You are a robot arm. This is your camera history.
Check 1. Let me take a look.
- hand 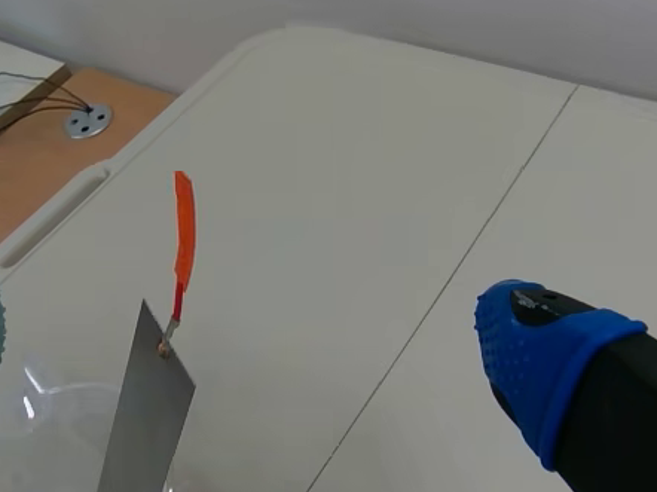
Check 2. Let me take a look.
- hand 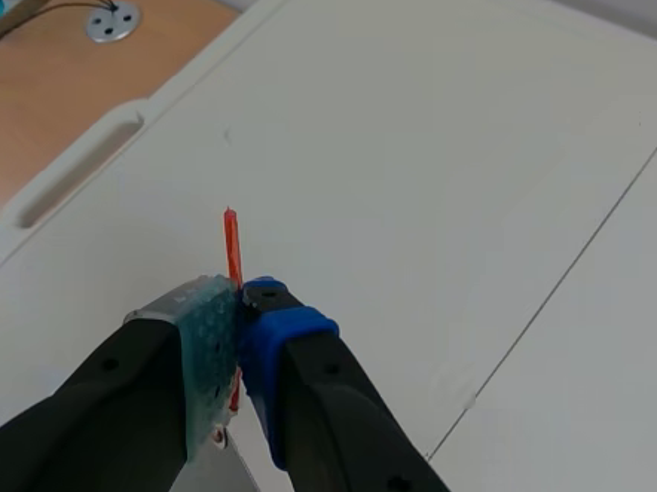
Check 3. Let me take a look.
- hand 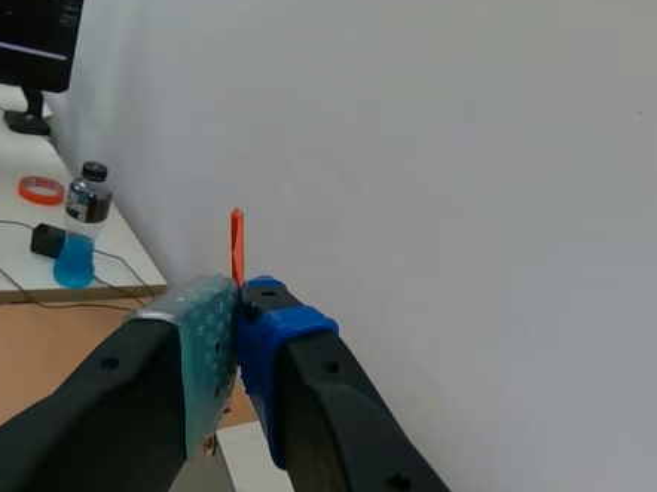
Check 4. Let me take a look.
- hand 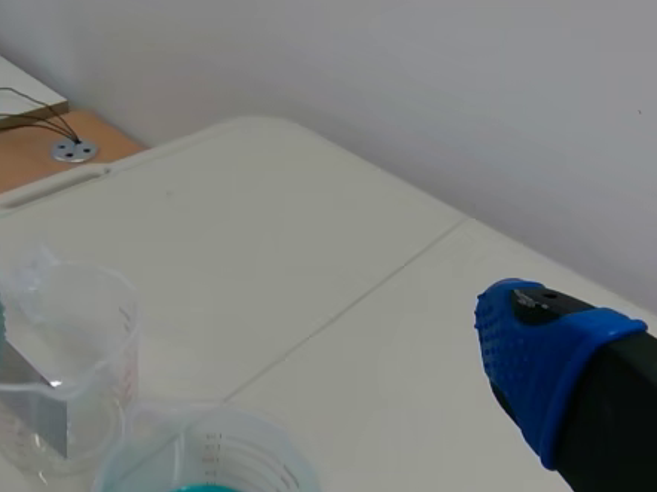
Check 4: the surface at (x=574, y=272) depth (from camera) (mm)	622
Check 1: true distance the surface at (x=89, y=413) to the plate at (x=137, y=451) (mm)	133
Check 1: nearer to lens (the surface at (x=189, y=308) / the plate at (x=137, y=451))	plate at (x=137, y=451)
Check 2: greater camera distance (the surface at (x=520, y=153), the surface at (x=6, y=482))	surface at (x=520, y=153)
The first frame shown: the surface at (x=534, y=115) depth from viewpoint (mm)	437
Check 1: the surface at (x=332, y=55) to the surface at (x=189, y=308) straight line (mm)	265
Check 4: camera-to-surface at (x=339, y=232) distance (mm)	548
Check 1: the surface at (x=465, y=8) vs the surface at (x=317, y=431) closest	surface at (x=317, y=431)
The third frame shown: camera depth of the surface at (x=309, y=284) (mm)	846
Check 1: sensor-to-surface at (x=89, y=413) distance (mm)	322
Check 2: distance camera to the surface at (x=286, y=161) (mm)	365
